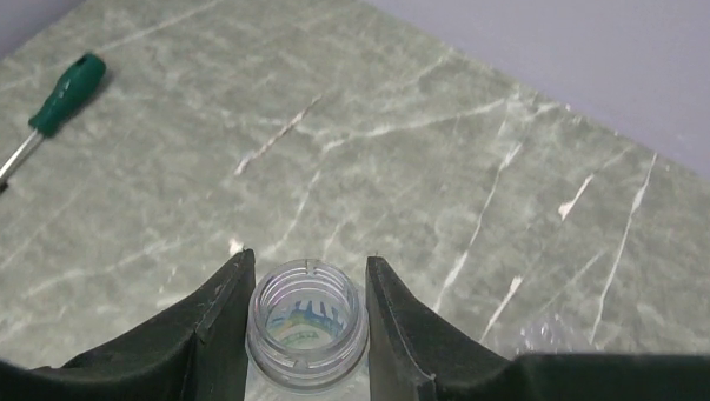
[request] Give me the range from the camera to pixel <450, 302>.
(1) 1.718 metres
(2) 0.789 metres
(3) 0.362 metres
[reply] (3)
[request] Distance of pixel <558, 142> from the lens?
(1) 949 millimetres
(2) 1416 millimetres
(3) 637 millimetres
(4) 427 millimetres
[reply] (4)
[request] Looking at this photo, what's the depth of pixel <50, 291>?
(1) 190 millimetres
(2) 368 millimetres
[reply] (2)
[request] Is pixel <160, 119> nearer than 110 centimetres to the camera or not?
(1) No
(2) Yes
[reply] (2)
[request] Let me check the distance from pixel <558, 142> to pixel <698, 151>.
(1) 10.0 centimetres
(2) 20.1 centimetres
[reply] (1)
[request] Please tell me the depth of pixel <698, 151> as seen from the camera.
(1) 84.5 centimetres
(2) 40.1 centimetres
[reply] (2)
